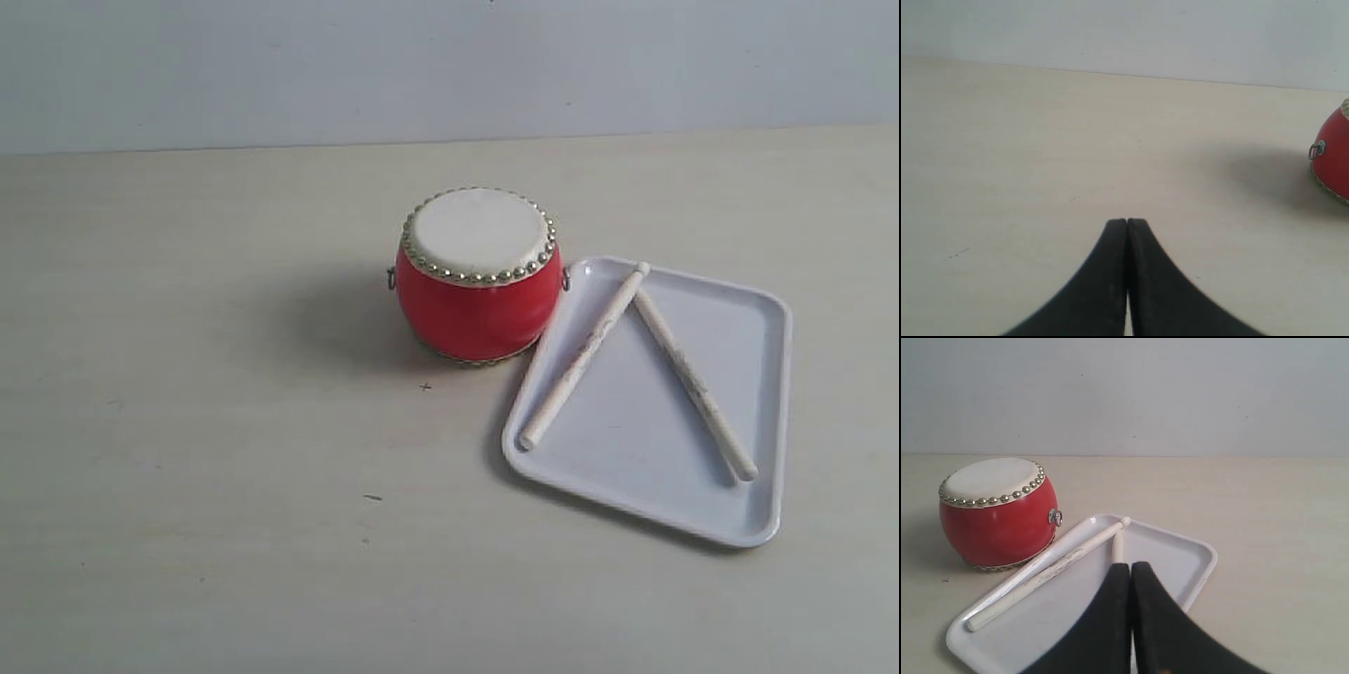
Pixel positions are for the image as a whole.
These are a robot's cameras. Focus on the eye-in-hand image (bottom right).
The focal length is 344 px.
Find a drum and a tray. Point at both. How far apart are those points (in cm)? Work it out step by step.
Drum: at (996, 523), depth ~ 37.7 cm
Tray: at (1181, 555), depth ~ 42.4 cm
Offset across the image ~ 21.5 cm
Depth offset = 42.4 - 37.7 = 4.7 cm
Total distance = sqrt(offset across the image**2 + depth offset**2) = sqrt(21.5**2 + 4.7**2) = 22.0 cm
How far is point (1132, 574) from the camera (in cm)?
10.5
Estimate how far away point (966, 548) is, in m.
0.380
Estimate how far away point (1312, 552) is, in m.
0.425
